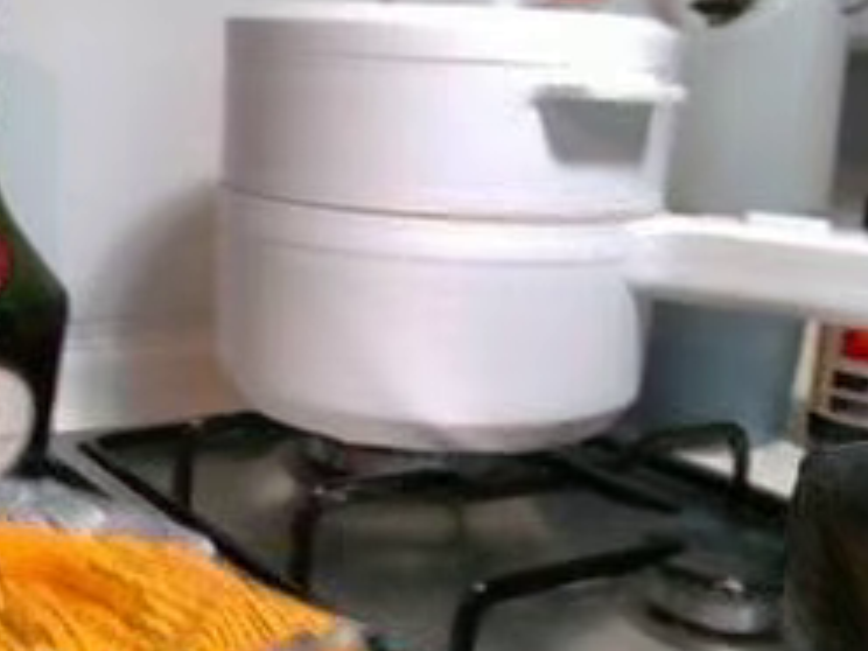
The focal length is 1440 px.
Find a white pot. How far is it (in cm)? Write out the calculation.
Position in the image: (358, 103)
Edge pixels: (229, 101), (673, 118)
Size in pixels = √((673 - 229)² + (118 - 101)²) = 444 px
True size ≈ 17.5 cm
Depth = focal length · true size / size in pixels = 1440 · 17.5 / 444 = 56.8 cm
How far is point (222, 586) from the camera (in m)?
0.252
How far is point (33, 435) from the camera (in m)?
0.607
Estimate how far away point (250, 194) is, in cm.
57.8
